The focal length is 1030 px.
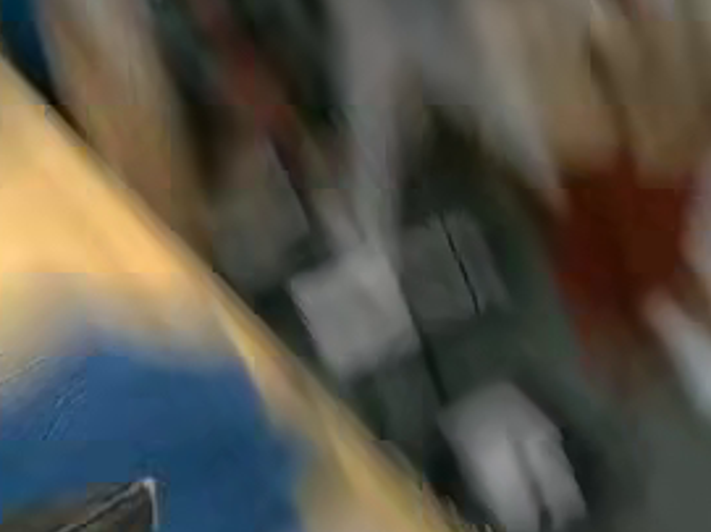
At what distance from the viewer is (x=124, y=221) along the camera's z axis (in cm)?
51.5

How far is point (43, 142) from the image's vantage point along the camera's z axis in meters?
0.580

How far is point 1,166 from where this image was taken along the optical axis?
0.562m

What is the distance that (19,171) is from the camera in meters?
0.558

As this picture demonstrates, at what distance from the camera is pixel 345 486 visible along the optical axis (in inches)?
14.79

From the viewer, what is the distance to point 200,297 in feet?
1.524
